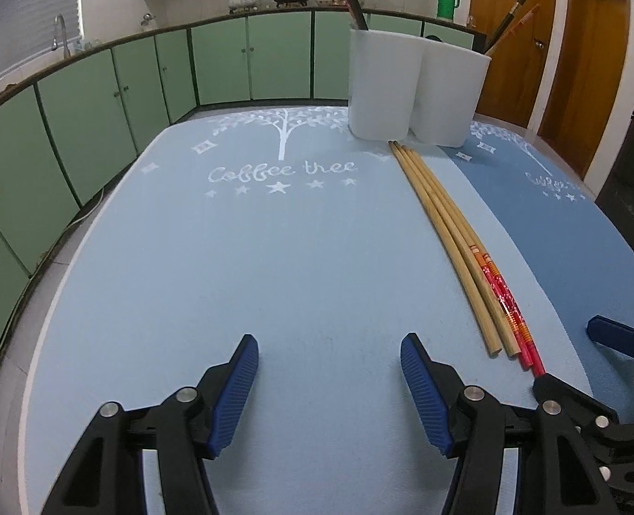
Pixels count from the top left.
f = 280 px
In three-dimensional space, how far apart are the point at [120, 236] and the point at [208, 151]? -> 136 mm
So how far is the point at [127, 127] from the point at [379, 341]? -> 1706 mm
I want to know how far the point at [184, 170] is from the camera. -> 249 mm
Is the point at [120, 236] more distant from the camera than 100 mm? (Y/N) -> Y
Measure how far the point at [184, 170] and the point at [226, 442] are from each other. -> 251 mm
camera to the point at [208, 151] distance pls -> 273 mm
